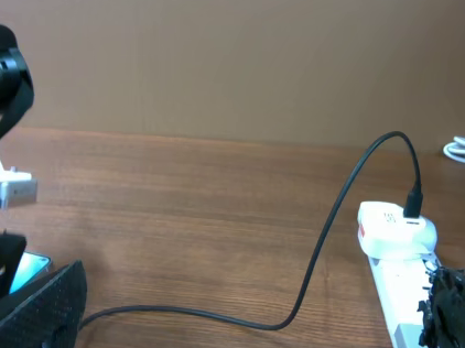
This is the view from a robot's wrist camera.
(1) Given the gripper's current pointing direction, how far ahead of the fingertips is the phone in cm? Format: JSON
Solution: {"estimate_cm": 18.2}
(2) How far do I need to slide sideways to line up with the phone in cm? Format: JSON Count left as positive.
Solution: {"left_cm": 21.0}
